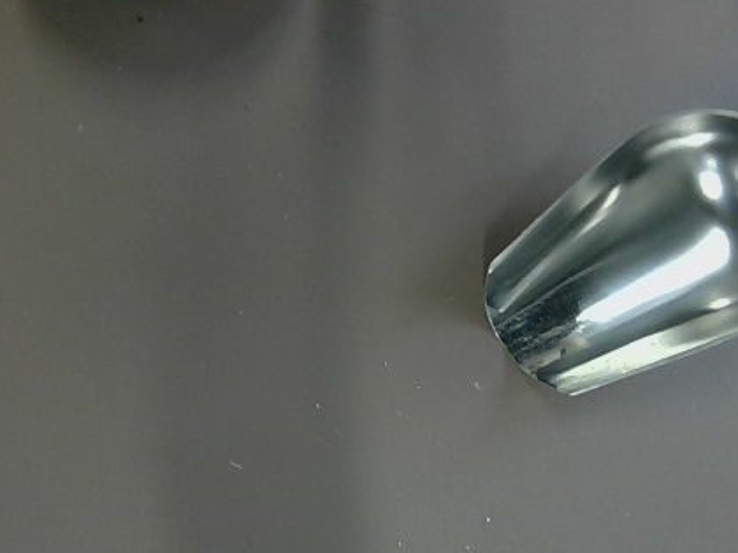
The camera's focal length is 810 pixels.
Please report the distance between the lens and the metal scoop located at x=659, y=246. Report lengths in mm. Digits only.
344
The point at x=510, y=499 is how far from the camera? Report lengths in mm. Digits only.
373
